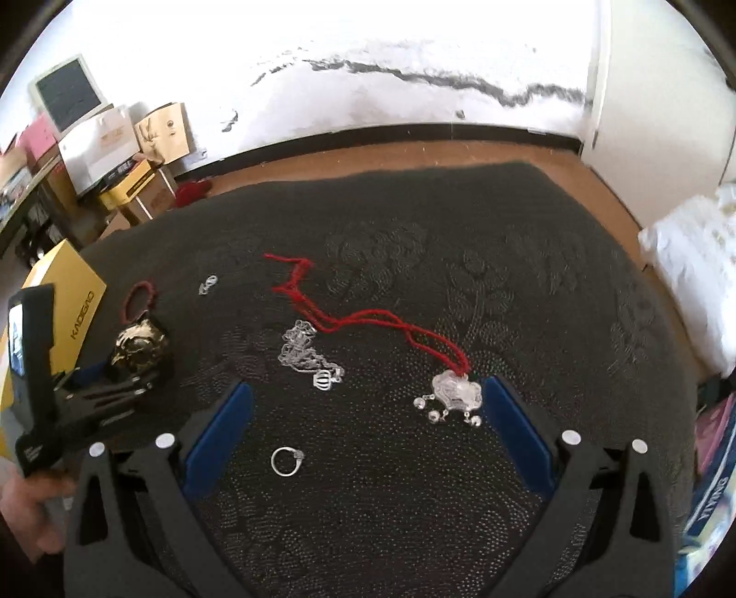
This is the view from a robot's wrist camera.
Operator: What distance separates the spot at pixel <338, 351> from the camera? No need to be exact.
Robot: 19 centimetres
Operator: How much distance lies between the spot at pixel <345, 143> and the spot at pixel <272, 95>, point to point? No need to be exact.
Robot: 48 centimetres
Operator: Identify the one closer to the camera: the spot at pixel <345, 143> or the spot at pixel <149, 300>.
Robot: The spot at pixel <149, 300>
